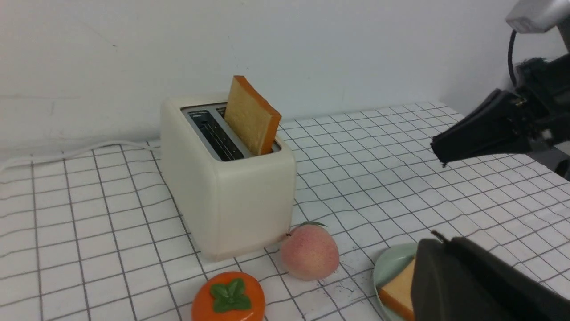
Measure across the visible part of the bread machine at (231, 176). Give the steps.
Physical span ~ 24.5 cm
Edge pixels: (208, 94), (252, 251)
Apparent span = sqrt((252 - 208)**2 + (251 - 94)**2) = 163 px
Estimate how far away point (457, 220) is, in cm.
76.4
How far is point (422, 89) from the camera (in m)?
1.074
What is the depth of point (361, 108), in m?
1.003
